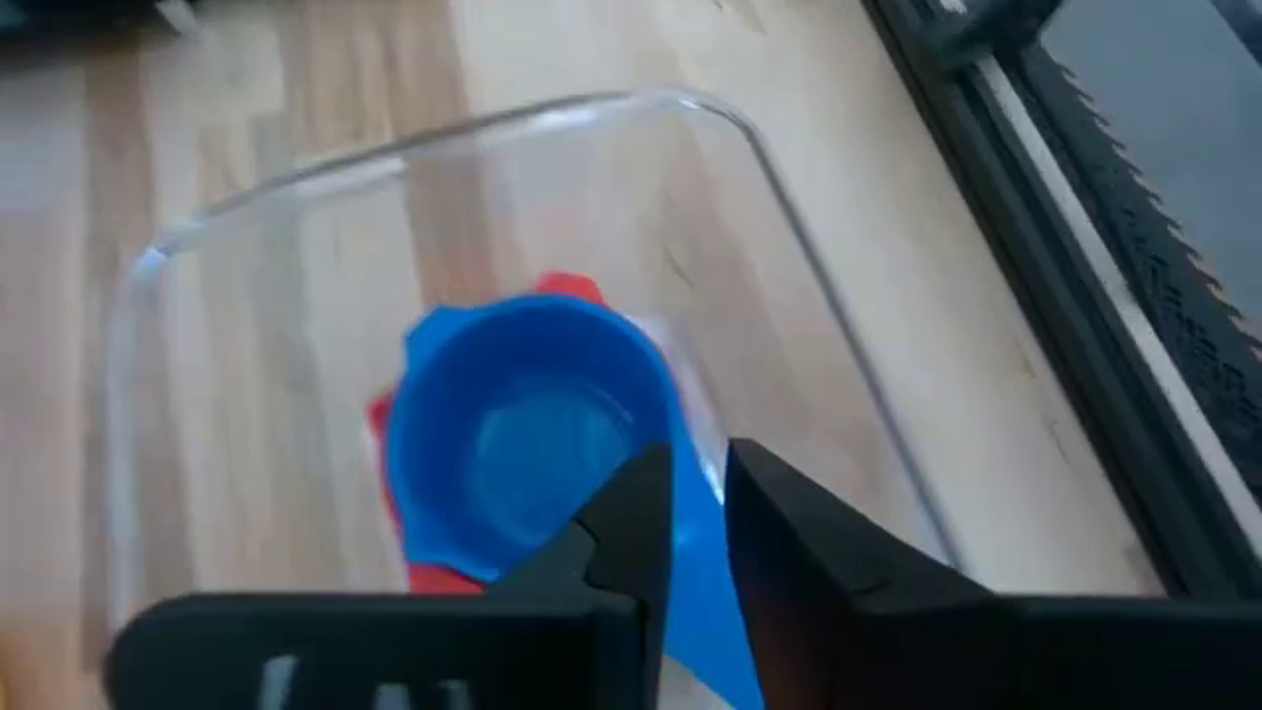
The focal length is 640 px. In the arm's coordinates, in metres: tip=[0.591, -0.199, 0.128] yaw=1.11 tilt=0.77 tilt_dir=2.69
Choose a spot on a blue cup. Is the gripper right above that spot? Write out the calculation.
Blue cup: pixel (517, 444)
Going straight down, the gripper lands at: (675, 555)
Offset right in the picture ≈ -0.050 m
Offset up in the picture ≈ 0.030 m
Picture right, in the arm's axes = (cos(yaw), sin(yaw)) = (cos(1.11), sin(1.11)) = (0.445, 0.896)
Picture up, in the arm's axes = (-sin(yaw), cos(yaw)) = (-0.896, 0.445)
Move = offset right × picture right + offset up × picture up = -0.050 × (0.445, 0.896) + 0.030 × (-0.896, 0.445) = (-0.049, -0.031) m
New position = tip + move = (0.591, -0.199) + (-0.049, -0.031) = (0.542, -0.230) m
Distance to move = √((-0.049)² + (-0.031)²) = 0.058 m
Lined up (within 0.02 m)? 0.058 ≥ 0.02, so no
